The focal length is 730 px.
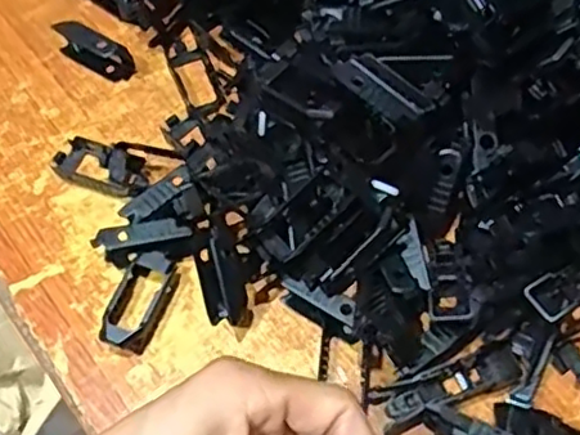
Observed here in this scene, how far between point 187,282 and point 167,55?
0.144 m

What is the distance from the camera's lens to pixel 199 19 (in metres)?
0.429

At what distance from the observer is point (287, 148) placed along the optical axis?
0.359 m

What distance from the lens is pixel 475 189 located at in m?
0.352

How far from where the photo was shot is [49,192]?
1.255ft

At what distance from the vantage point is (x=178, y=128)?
0.400m

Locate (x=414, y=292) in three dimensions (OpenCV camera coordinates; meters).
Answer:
(0.056, 0.033, 0.325)

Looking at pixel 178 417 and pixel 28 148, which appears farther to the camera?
pixel 28 148

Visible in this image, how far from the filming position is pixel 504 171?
34.1 centimetres

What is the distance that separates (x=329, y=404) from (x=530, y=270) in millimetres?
145

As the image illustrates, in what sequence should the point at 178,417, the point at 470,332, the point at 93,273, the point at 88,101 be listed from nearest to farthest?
the point at 178,417
the point at 470,332
the point at 93,273
the point at 88,101

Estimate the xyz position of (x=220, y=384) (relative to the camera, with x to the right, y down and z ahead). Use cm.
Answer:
(-2.1, 5.1, 22.5)

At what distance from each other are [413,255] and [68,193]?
0.590 ft

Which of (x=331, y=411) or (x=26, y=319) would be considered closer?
(x=331, y=411)

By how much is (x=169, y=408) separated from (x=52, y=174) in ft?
0.674

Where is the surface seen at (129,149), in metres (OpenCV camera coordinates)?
(-0.083, -0.035, 0.377)

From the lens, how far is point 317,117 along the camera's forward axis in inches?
13.54

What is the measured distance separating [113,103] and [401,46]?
0.546ft

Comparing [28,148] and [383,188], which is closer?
[383,188]

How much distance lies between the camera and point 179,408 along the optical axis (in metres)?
0.218

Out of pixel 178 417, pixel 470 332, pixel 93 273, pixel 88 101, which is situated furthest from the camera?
pixel 88 101

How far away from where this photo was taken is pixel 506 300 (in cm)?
33.0

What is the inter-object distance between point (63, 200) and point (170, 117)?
0.239ft
